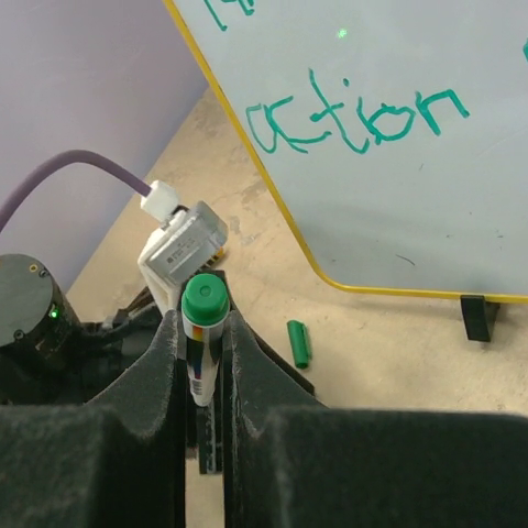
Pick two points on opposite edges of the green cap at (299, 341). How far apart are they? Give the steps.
Physical size ≈ 4.2 cm
Edge pixels: (295, 320), (305, 368)
Size in pixels = √((305 - 295)² + (368 - 320)²) = 49 px
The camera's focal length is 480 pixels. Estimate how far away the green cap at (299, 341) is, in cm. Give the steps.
Depth = focal length · physical size / size in pixels = 480 · 4.2 / 49 = 41.1 cm
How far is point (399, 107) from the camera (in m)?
0.239
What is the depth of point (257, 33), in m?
0.259
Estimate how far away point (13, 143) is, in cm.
68.9
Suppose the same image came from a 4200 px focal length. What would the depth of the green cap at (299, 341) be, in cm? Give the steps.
Depth = focal length · physical size / size in pixels = 4200 · 4.2 / 49 = 360.0 cm
